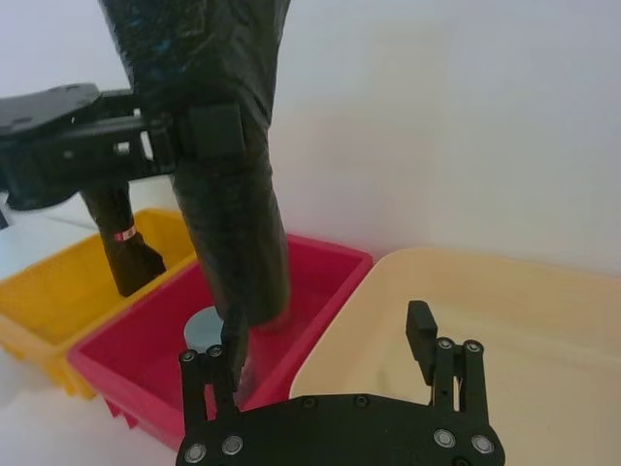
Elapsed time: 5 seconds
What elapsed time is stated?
5 seconds

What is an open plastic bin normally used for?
It is normally used for storing or sorting items.

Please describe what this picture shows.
The picture shows a dark robotic gripper in the foreground, with another dark mechanical arm at the upper left and yellow, red and beige open containers in front of a pale wall.

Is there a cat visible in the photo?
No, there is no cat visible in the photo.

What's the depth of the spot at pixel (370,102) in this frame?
14.1 in.

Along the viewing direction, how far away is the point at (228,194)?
6.2 in.

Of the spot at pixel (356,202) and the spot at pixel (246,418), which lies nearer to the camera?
The spot at pixel (246,418).

